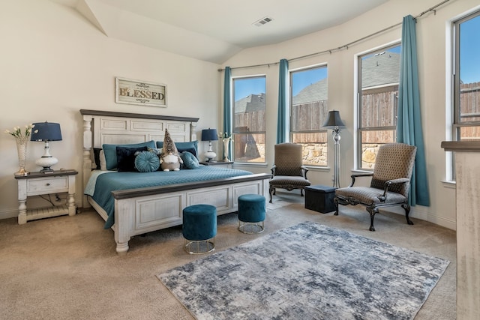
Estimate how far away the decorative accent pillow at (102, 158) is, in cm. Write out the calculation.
Edge pixels: (101, 149), (104, 170)
Actual span ≈ 36.0 cm
Span in pixels = √((104 - 101)² + (170 - 149)²) = 21 px
Focal length ≈ 240 px
Depth = focal length · actual span / span in pixels = 240 · 36.0 / 21 = 411.4 cm
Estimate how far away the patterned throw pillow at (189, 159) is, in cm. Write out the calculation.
Edge pixels: (186, 151), (192, 169)
Actual span ≈ 32.7 cm
Span in pixels = √((192 - 186)² + (169 - 151)²) = 19 px
Depth = focal length · actual span / span in pixels = 240 · 32.7 / 19 = 413.1 cm
